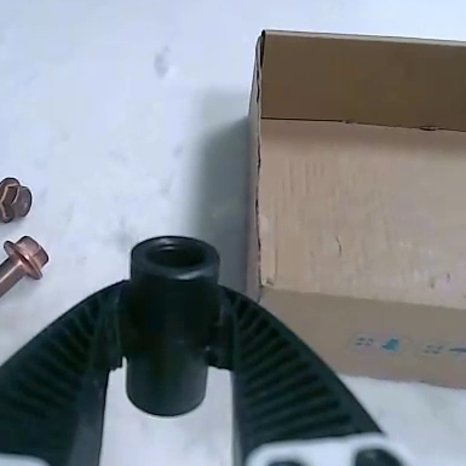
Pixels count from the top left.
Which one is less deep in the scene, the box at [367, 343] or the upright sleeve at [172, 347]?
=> upright sleeve
